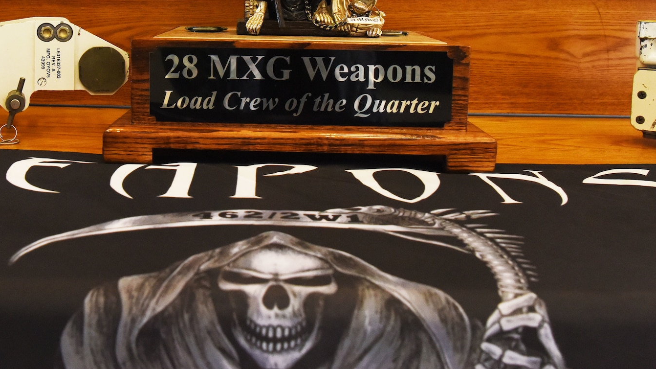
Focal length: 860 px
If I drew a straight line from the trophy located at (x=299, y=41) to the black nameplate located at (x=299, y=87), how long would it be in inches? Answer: 1.4 inches
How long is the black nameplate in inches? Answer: 9.3 inches
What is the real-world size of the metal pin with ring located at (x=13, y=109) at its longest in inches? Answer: 2.3 inches
